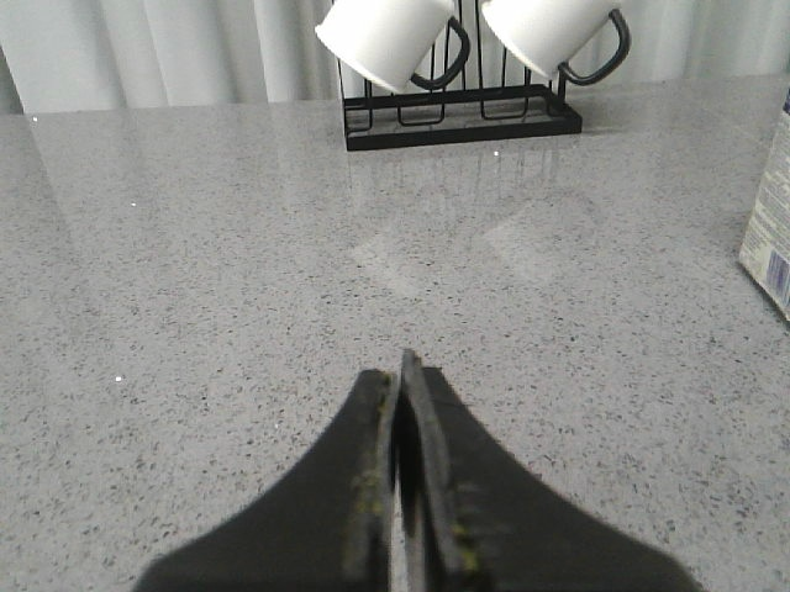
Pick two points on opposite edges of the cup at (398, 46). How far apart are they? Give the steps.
Physical size ≈ 12.6 cm
Endpoints: (327, 46), (469, 46)
Apparent size = 469 − 327 = 142 px
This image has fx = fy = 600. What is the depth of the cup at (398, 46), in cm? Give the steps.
Depth = focal length × physical size ÷ apparent size = 600 × 12.6 ÷ 142 = 53.2 cm
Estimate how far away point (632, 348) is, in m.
0.307
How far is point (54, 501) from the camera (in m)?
0.242
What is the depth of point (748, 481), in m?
0.236
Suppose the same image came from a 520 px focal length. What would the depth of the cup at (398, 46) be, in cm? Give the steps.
Depth = focal length × physical size ÷ apparent size = 520 × 12.6 ÷ 142 = 46.1 cm
